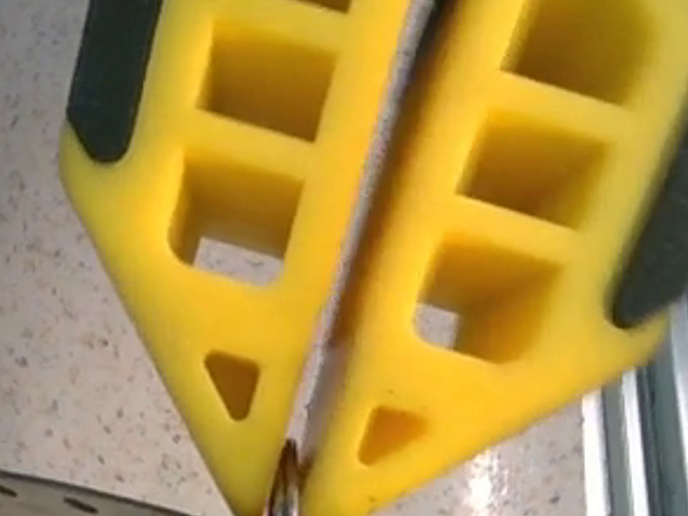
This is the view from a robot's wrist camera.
I want to know how far the surface at (428,458) is from the surface at (156,320). Measure in cm. Roughly is fine. Answer in a sentence.
Measured in 3D, the distance from the surface at (428,458) to the surface at (156,320) is 3 cm.

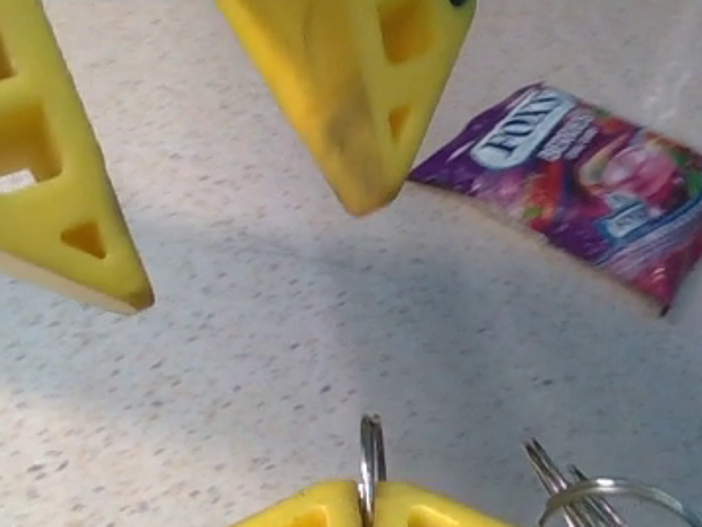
I want to know how far the surface at (583,194) is from the surface at (116,357). Measure in cm. Roughly is fine. Answer in a sentence.
Measured in 3D, the distance from the surface at (583,194) to the surface at (116,357) is 26 cm.

